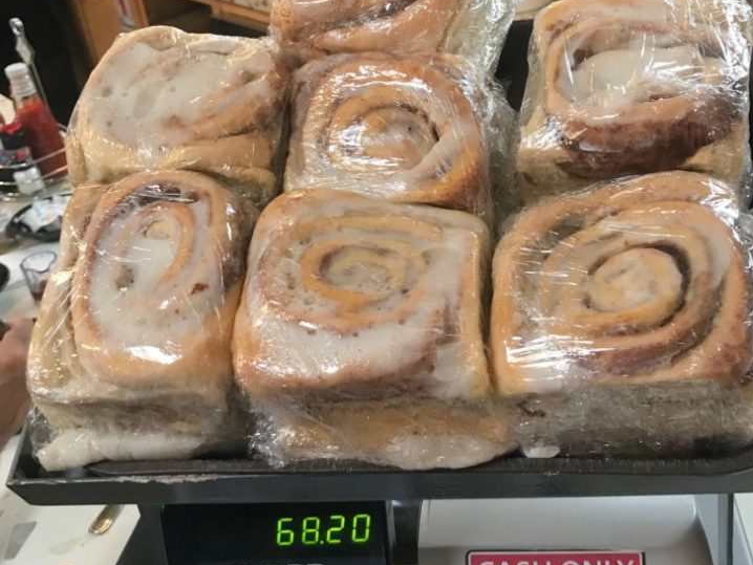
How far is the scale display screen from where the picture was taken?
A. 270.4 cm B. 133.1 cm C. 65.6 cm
C. 65.6 cm
